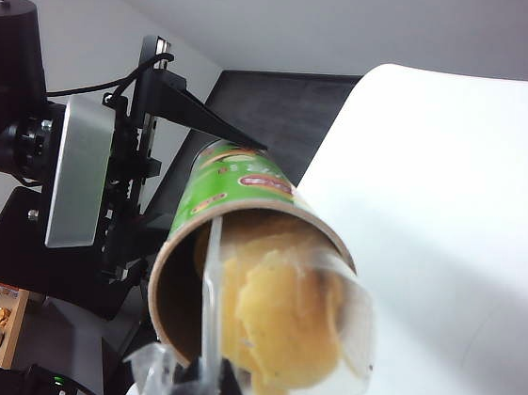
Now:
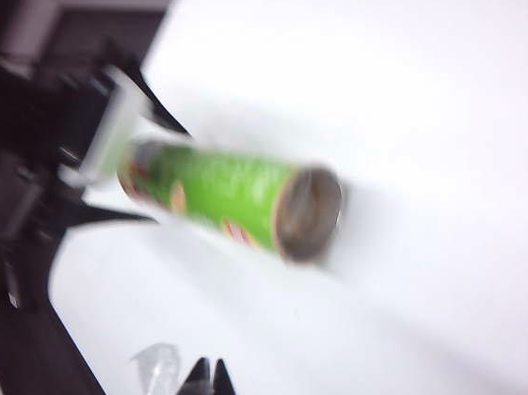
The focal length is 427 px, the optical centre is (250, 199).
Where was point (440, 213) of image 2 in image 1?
out of view
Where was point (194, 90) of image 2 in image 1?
[366, 171]
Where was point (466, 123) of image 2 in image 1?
out of view
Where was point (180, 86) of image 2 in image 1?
[351, 165]
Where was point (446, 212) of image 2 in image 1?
out of view
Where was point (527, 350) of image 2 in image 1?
out of view
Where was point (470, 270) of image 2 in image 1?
out of view
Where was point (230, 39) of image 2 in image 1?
[408, 126]
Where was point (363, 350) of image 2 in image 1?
out of view
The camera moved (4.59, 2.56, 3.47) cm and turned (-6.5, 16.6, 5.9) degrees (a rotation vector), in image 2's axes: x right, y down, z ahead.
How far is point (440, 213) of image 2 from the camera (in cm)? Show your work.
Match in image 1: out of view, so can't triangulate
Estimated depth ≈ 26.0 cm
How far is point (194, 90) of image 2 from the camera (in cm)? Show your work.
Match in image 1: (366, 171)
Lens distortion: small
Corrected for the turn = (366, 171) rotated by (6.5, -16.6, -5.9) degrees = (235, 118)
Disparity in x = 235 - 194 = 41 px
Pixels from centre = 235 - 250 = -15 px
Depth = (focal length * move right - pixels from centre * move ahead) / disparity = (427 * 4.59 - (-15) * 3.47) / 41 = (1959.93 - (-52.05)) / 41 = 2011.98 / 41 = 49.1 cm
